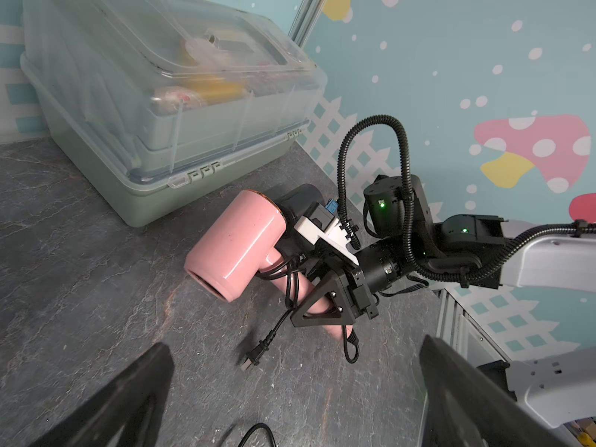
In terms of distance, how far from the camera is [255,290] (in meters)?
0.40

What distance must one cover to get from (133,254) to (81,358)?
0.12 meters

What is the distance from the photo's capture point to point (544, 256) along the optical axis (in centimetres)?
26.8

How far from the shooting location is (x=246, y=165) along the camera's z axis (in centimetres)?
47.2

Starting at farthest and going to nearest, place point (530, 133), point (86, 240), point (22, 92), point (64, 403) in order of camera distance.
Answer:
point (530, 133)
point (22, 92)
point (86, 240)
point (64, 403)

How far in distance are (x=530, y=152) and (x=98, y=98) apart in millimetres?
715

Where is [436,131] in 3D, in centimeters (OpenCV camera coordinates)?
(31.8, -19.8, 57.2)

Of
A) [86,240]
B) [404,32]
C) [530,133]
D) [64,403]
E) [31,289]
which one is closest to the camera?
[64,403]

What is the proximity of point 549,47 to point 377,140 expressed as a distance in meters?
0.33

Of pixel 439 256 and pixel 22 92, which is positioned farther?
pixel 22 92

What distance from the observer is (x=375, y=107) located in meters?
0.62

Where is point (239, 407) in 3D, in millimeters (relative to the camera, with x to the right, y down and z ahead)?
(-71, 209, 309)

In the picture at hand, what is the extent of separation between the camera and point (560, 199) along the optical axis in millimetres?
500

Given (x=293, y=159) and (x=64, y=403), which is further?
(x=293, y=159)

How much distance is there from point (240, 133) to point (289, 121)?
14.9 cm

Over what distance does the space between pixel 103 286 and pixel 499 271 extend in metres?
0.47

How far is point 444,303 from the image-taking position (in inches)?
26.15

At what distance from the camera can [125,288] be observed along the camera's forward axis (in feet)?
1.03

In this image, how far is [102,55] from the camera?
0.23 m

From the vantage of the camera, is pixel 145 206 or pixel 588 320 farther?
pixel 588 320

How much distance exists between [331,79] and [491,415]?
72.1 centimetres

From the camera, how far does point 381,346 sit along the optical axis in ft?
1.57

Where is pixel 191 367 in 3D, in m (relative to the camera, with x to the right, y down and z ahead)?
(-0.128, 0.163, 0.305)
